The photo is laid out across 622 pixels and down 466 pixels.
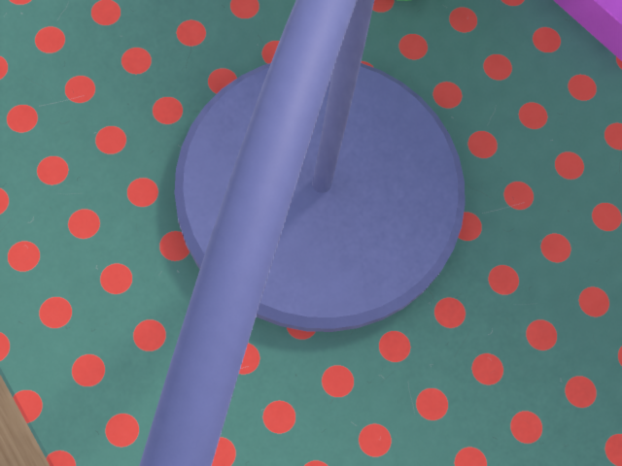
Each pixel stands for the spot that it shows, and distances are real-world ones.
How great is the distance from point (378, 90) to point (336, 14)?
0.428 metres

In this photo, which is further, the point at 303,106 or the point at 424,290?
the point at 424,290

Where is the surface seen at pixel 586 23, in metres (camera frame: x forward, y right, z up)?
(0.664, 0.172, 0.131)

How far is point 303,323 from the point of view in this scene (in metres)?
0.582

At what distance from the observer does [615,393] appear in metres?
0.597

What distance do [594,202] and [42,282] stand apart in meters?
0.324

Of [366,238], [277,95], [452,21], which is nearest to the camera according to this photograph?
[277,95]

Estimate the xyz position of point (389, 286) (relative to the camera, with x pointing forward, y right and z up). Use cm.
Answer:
(58.8, 4.3, -3.0)

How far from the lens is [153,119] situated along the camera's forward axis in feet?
2.065

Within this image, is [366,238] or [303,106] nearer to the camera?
[303,106]

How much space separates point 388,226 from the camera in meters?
0.600

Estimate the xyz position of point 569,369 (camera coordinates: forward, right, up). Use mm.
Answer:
(600, 145, -77)

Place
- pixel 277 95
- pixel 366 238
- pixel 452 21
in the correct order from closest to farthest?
1. pixel 277 95
2. pixel 366 238
3. pixel 452 21

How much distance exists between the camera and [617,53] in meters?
0.661

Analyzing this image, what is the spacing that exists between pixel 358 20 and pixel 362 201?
0.782 feet

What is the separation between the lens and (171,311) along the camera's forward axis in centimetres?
59.4

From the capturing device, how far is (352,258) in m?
0.592

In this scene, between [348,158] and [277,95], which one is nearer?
[277,95]

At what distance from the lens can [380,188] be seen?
0.606m

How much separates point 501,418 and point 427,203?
0.127 metres

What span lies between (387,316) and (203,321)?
0.426m

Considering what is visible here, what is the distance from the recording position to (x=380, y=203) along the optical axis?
0.604 meters

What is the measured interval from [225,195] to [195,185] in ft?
1.383
